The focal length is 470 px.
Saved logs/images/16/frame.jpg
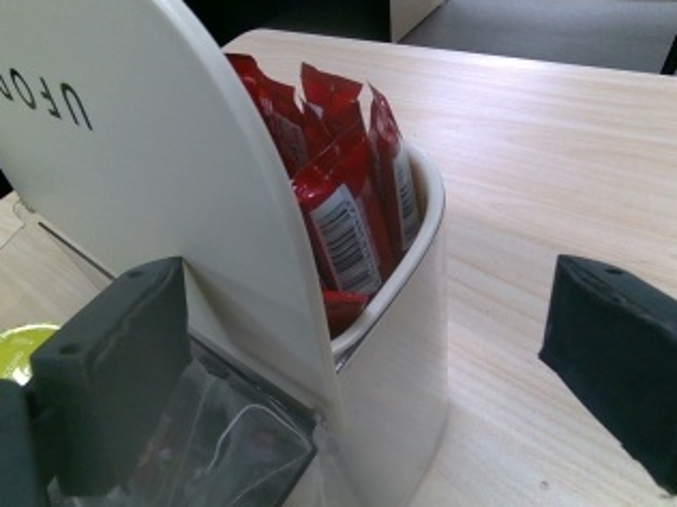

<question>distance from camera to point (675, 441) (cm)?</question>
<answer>6.6</answer>
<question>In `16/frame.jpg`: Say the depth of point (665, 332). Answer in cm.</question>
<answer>6.7</answer>
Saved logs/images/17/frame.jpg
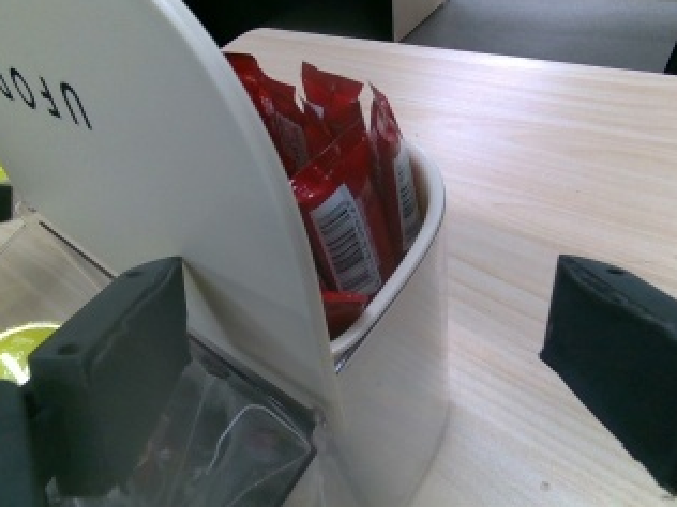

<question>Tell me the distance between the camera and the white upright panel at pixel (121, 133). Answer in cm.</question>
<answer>7.5</answer>
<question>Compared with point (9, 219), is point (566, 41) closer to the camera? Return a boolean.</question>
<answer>False</answer>
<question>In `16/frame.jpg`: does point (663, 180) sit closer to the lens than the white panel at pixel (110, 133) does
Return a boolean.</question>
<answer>False</answer>
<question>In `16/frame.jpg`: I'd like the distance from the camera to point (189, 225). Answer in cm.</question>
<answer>8.8</answer>
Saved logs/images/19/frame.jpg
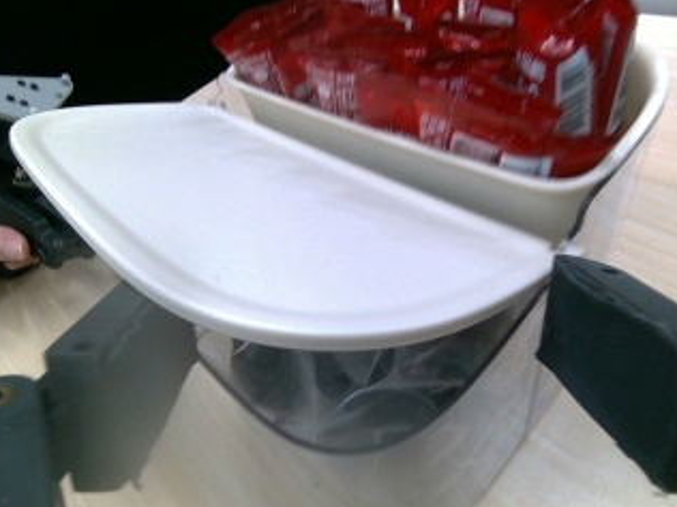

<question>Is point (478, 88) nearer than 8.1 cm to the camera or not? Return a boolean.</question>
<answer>False</answer>
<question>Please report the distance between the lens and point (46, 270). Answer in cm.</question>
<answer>36.9</answer>
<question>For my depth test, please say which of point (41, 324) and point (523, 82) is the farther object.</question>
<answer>point (41, 324)</answer>
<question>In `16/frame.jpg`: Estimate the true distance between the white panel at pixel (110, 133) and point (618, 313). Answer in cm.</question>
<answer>9.9</answer>
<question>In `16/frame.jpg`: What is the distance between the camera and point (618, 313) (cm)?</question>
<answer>7.5</answer>
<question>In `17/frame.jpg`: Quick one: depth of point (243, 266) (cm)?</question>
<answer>7.3</answer>
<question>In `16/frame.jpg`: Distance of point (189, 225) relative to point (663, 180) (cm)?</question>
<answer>30.2</answer>
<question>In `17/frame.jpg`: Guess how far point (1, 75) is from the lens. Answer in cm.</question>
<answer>9.7</answer>
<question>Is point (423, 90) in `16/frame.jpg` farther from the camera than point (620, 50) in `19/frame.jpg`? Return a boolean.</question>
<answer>True</answer>
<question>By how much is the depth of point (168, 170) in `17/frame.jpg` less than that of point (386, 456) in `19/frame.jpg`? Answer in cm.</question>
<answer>5.1</answer>
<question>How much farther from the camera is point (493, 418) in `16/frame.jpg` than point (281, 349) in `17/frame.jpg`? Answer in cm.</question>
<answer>11.8</answer>
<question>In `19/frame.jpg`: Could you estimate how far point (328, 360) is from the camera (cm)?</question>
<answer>14.4</answer>
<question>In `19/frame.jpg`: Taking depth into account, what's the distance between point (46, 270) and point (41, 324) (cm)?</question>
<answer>6.0</answer>
